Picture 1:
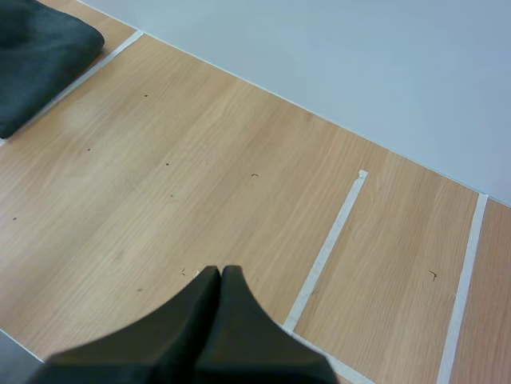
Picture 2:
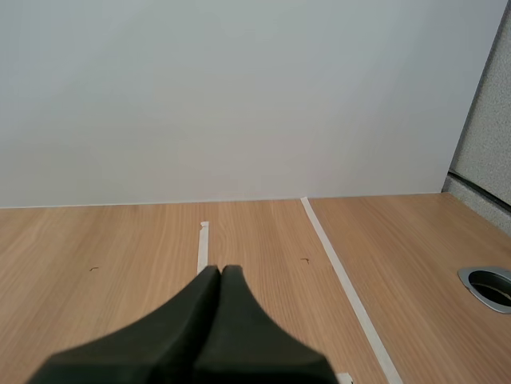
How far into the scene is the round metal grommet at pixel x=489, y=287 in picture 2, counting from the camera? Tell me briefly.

Maybe 36.3 centimeters.

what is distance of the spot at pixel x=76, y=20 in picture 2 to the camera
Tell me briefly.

Roughly 36.1 centimeters.

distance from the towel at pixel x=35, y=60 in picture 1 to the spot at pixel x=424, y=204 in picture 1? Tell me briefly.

~59.6 centimeters

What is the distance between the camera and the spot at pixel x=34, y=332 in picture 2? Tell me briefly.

The spot at pixel x=34, y=332 in picture 2 sits about 28.6 centimeters away.

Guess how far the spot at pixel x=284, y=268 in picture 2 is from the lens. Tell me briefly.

It's 37.3 centimeters away.

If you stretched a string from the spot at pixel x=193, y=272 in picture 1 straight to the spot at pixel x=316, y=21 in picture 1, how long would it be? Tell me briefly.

Around 33.3 centimeters.

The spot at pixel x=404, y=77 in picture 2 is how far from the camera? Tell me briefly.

44.4 centimeters.

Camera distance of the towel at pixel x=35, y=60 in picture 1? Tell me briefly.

I'd estimate 45.3 centimeters.

